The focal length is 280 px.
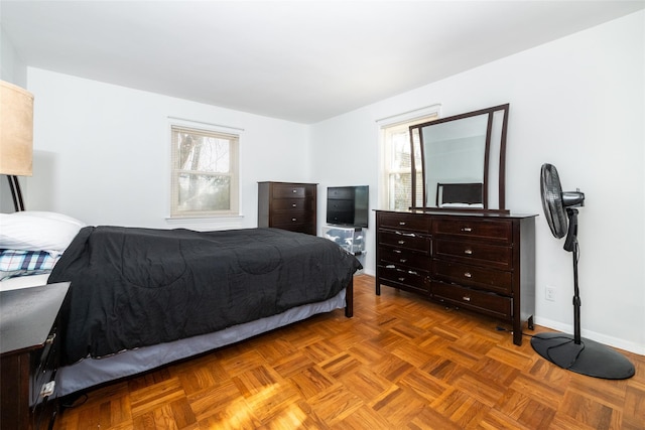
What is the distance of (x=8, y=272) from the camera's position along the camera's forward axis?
1.49 meters

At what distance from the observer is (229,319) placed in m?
1.87

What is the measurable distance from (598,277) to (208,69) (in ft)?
13.1

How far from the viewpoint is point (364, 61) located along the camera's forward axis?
109 inches

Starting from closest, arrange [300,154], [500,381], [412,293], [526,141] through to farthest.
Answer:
[500,381] < [526,141] < [412,293] < [300,154]

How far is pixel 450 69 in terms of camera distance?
294cm

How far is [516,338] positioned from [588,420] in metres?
0.74

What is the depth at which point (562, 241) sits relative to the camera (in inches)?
93.4

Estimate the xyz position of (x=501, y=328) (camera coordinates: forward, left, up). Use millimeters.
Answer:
(2395, -1514, -964)

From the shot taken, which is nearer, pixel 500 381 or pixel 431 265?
pixel 500 381

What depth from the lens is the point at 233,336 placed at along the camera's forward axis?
6.52 ft

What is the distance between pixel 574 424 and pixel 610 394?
17.5 inches

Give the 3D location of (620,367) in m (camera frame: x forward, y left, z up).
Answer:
(1.83, -1.93, -0.98)

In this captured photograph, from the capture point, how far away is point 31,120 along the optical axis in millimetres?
845

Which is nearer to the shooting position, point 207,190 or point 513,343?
point 513,343

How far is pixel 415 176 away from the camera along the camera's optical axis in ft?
11.1

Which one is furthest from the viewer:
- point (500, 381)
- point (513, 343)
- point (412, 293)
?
point (412, 293)

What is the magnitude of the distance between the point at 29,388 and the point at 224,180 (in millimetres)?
3821

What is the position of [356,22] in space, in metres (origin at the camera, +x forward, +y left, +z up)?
(2.14, -0.26, 1.45)

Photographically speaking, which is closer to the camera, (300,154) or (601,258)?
(601,258)

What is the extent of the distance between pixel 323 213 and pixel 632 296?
12.2 feet

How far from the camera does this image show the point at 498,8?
1981 mm

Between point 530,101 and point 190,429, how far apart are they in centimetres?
341
